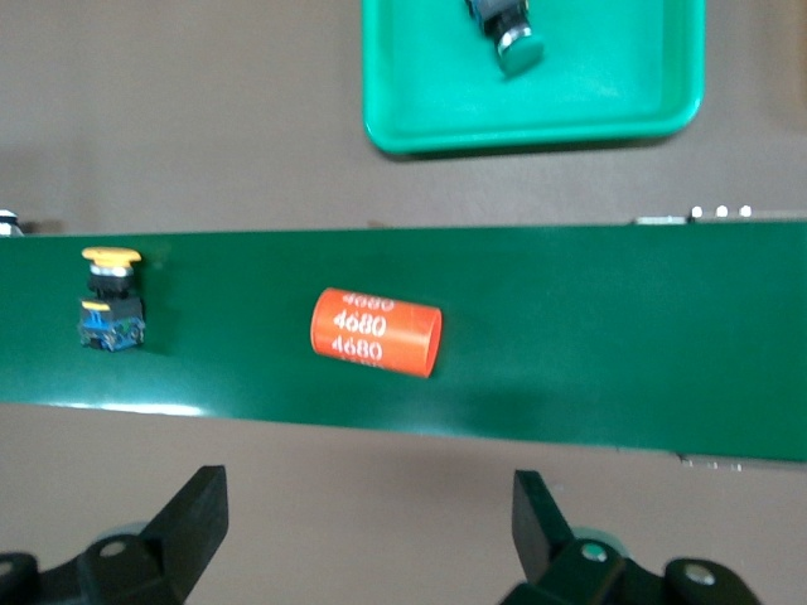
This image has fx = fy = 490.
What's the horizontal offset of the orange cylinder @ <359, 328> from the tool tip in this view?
That's 1.8 cm left.
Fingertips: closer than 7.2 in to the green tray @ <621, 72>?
no
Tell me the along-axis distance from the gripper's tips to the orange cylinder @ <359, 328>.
16.1 cm more.
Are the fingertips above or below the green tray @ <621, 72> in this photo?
The fingertips appear below the green tray @ <621, 72> in the photo.
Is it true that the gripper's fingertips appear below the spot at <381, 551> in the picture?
No.
